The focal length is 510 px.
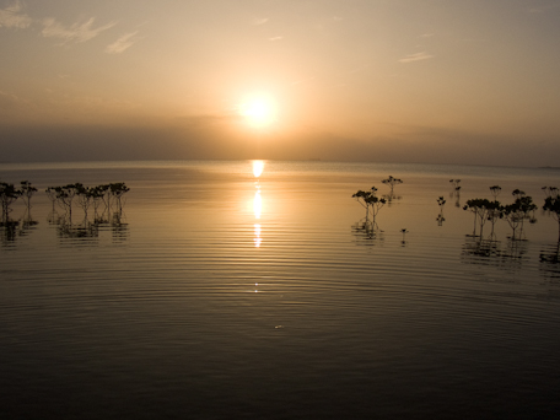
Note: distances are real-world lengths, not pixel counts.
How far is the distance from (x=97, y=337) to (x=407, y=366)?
12973mm

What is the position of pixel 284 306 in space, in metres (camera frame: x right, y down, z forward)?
(0.22, 5.08, 26.85)

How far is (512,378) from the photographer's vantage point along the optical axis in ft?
60.6

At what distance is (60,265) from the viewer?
1397 inches

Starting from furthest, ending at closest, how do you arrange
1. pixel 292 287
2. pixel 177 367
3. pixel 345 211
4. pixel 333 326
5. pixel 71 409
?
pixel 345 211, pixel 292 287, pixel 333 326, pixel 177 367, pixel 71 409

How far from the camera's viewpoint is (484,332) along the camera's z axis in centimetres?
2355

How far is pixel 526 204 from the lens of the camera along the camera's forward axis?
54954 mm

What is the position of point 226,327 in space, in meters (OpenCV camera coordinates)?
(-2.47, 5.41, 23.48)

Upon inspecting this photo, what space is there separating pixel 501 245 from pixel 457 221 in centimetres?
1645

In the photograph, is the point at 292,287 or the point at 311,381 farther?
the point at 292,287

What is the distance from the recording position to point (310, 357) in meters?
20.0

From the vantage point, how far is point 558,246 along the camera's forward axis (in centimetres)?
4692

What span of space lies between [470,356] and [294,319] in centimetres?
813

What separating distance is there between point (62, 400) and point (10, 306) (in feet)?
39.3

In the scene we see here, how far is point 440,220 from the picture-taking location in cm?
6363

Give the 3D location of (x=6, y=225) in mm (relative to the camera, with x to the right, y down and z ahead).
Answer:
(-30069, 1712, 55610)

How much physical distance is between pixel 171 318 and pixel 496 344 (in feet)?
48.3

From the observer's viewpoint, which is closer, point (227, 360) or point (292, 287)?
point (227, 360)

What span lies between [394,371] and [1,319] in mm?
18078

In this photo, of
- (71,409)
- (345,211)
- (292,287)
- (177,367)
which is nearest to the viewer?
(71,409)

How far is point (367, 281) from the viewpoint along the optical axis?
106 ft

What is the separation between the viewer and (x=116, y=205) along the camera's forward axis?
78.1 meters

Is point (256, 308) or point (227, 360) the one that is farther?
point (256, 308)
